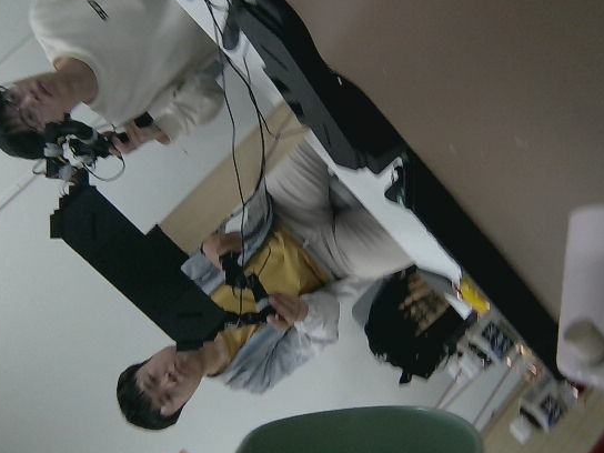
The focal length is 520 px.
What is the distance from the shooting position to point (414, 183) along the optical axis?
628 millimetres

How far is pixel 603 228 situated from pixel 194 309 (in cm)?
98.2

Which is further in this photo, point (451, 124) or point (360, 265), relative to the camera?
point (360, 265)

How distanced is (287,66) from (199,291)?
65.5 centimetres

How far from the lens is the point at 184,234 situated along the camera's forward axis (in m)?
1.132

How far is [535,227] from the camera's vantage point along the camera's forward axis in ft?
1.747

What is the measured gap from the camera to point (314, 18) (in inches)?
21.39

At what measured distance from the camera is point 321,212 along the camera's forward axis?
1.621 meters

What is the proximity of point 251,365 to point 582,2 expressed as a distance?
1463 millimetres

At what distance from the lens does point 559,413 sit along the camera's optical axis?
0.804m

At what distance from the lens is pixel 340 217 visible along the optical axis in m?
1.616

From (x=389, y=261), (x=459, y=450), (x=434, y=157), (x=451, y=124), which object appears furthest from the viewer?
(x=389, y=261)

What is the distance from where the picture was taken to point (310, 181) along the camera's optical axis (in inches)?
61.56

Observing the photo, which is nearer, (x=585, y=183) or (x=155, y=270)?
(x=585, y=183)

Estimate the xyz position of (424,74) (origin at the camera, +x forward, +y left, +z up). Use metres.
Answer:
(0.473, -0.114, 0.141)

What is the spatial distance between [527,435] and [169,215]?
2.617 feet

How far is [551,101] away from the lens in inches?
14.72

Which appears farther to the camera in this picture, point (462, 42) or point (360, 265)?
point (360, 265)

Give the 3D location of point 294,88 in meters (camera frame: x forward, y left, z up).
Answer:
(0.659, 0.009, 0.177)

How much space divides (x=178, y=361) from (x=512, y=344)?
3.430 feet

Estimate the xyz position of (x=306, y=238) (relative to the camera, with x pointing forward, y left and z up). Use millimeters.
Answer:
(1629, -16, -37)

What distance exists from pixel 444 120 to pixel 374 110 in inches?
5.94

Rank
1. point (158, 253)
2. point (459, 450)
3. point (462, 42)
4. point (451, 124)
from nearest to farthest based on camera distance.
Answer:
point (459, 450) < point (462, 42) < point (451, 124) < point (158, 253)
